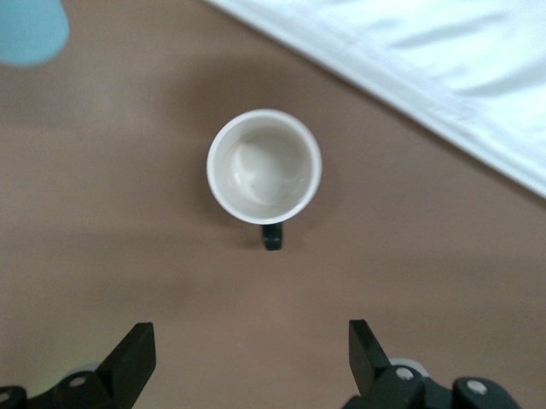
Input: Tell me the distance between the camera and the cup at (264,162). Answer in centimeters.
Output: Approximately 32.6 cm
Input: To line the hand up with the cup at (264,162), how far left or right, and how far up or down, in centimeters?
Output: 0.2 cm right, 8.3 cm up
